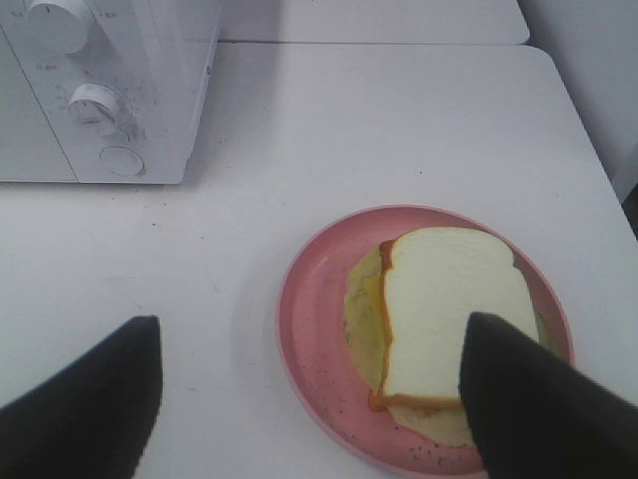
Q1. When you look at this photo, can you tell me which of the two, the surface at <161, 290> or the surface at <431, 422>, is positioned farther away from the camera that took it?
A1. the surface at <161, 290>

Q2. how far is the surface at <461, 296> from the surface at <586, 50> in real life
A2. 36.9 centimeters

Q3. What distance is the surface at <586, 50> from the camera at?
A3. 57.1 centimeters

